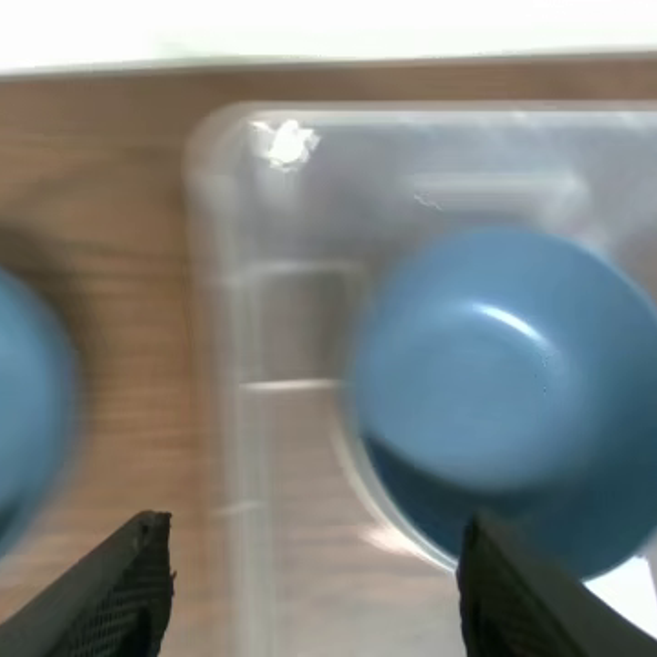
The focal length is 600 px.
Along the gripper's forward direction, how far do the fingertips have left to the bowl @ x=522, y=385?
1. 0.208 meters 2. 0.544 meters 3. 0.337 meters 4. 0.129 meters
1
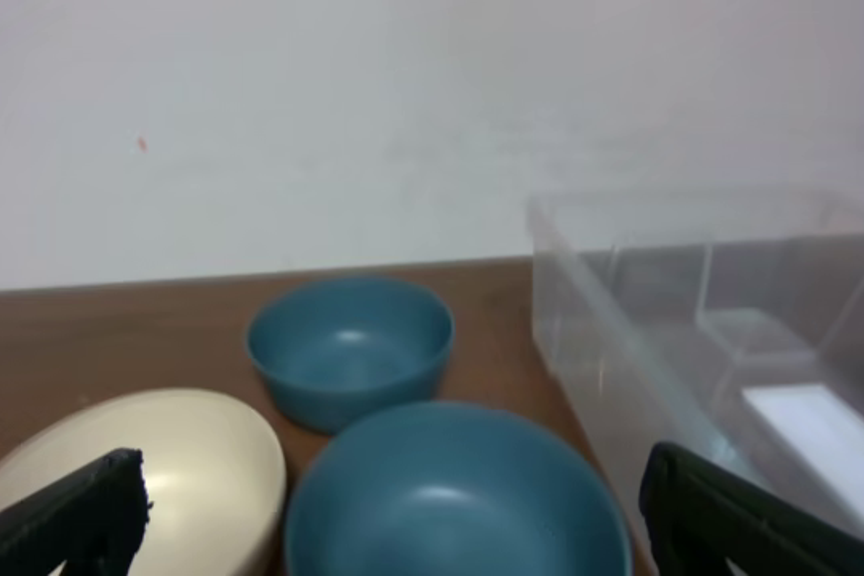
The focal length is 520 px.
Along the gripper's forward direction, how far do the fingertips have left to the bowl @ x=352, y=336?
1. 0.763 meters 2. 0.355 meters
2
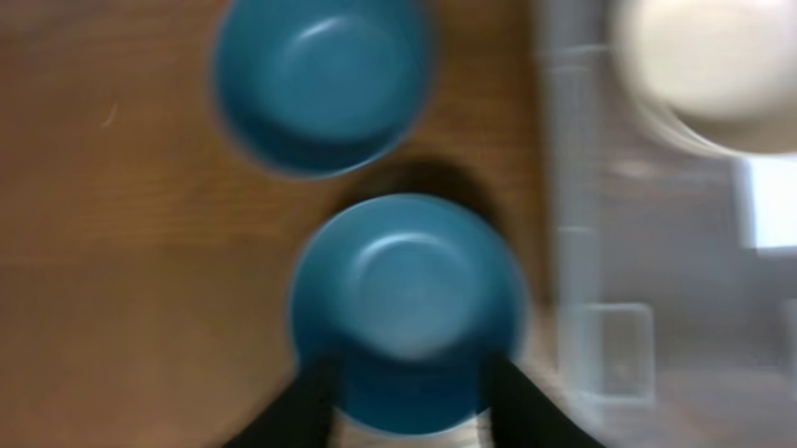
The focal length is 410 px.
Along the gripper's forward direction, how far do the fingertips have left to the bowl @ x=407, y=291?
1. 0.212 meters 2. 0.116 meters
1
